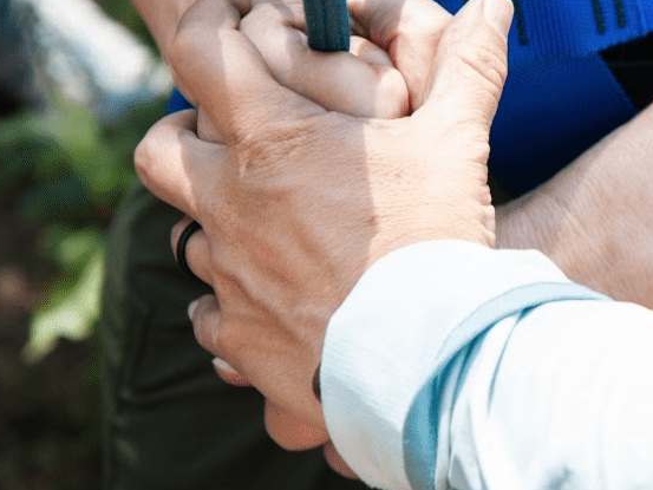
- Camera distance of the shirt cuff? (Unit: metres)
- about 0.67 metres
